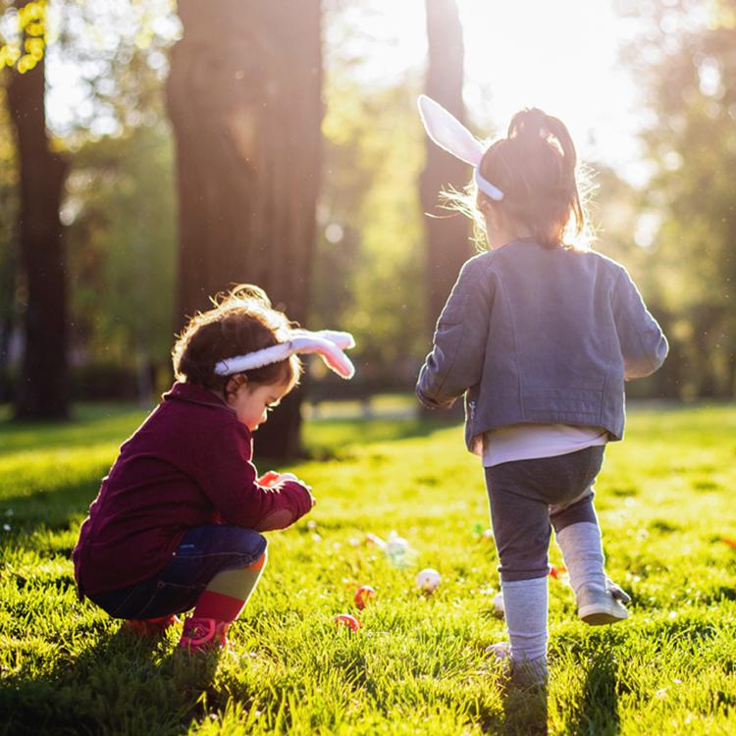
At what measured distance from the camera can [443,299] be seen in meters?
13.5

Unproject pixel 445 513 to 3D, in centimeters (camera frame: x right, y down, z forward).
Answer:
(47, 89, 582)

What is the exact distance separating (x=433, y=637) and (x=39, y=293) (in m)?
15.1

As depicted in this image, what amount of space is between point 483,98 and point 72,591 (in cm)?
2314

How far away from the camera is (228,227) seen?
7793mm

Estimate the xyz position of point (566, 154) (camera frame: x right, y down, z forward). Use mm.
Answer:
(651, -699, 3129)

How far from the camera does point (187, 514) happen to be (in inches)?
120

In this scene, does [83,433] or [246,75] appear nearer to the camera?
[246,75]

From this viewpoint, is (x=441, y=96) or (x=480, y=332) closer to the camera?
(x=480, y=332)

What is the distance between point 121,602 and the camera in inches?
120

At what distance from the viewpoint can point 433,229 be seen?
13.8 m

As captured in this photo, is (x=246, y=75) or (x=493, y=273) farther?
(x=246, y=75)

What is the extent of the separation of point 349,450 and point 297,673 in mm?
7309

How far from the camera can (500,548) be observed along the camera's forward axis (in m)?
3.02

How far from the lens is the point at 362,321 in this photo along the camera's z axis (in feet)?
122

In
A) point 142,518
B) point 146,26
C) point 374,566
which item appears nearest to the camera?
point 142,518

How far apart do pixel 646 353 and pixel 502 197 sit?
27.8 inches

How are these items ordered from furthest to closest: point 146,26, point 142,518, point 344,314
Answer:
point 344,314 → point 146,26 → point 142,518

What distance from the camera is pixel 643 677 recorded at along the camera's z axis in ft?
9.33

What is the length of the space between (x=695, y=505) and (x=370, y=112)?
2064 centimetres

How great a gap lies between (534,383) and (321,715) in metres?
1.16

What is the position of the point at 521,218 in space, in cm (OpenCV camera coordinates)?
(50, -49, 314)

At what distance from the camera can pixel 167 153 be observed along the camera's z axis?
29797 millimetres
